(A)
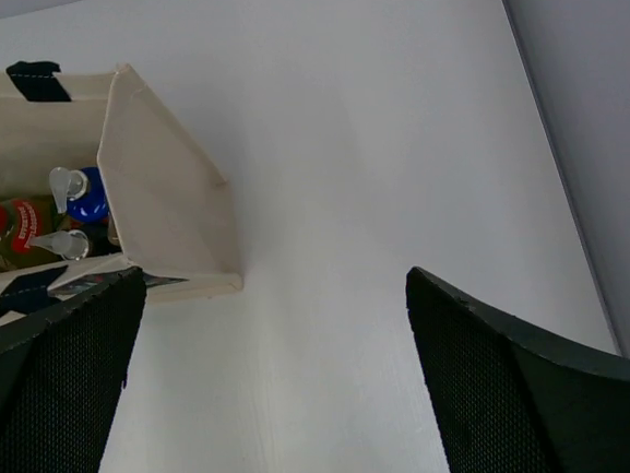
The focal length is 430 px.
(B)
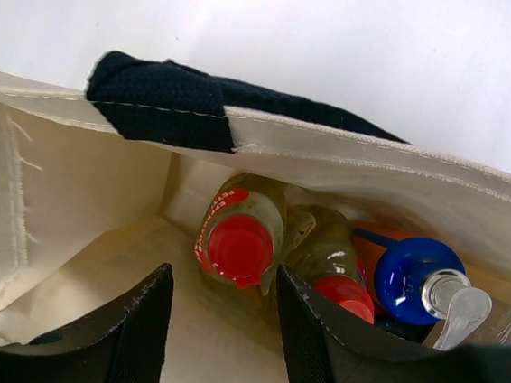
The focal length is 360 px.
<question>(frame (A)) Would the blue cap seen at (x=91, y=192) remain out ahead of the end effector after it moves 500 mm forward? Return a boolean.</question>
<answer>False</answer>
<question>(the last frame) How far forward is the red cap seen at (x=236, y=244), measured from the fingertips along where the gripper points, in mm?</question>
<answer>Approximately 8 mm.</answer>
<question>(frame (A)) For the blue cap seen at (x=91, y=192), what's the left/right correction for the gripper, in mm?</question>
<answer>Left: 171 mm.</answer>
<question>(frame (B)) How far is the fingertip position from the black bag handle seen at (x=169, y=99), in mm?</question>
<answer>Approximately 77 mm.</answer>
